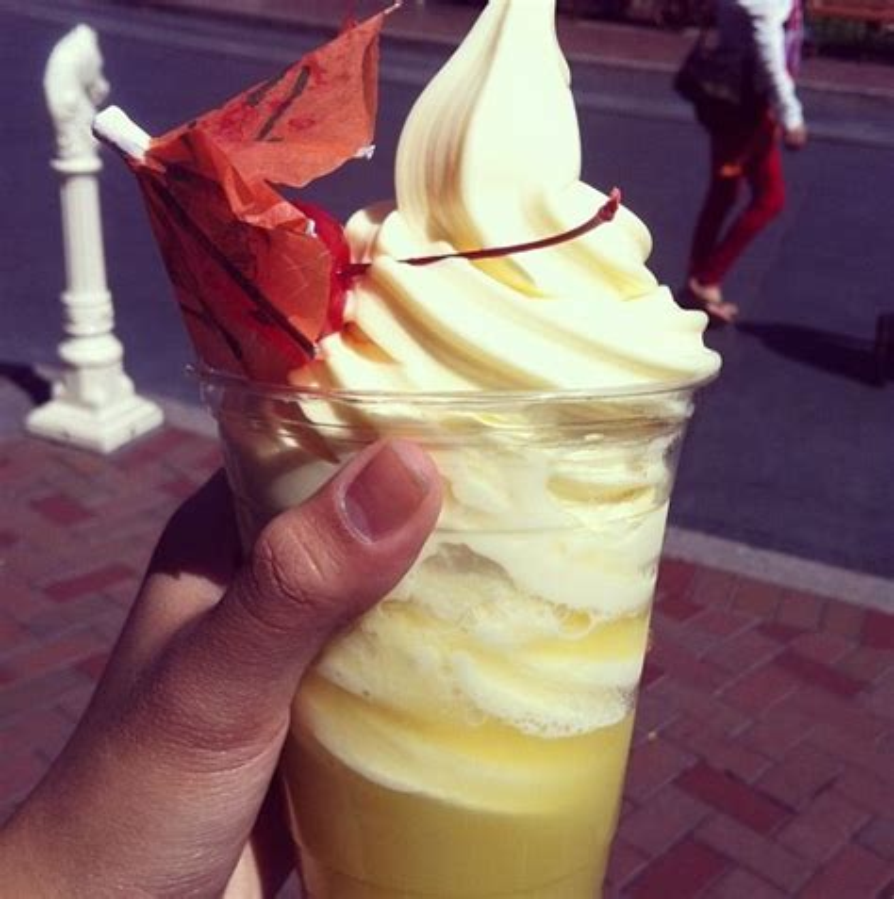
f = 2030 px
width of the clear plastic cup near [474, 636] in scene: 9.4 cm
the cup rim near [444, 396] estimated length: 9.9 cm
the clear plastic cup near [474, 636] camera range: 37.5 cm
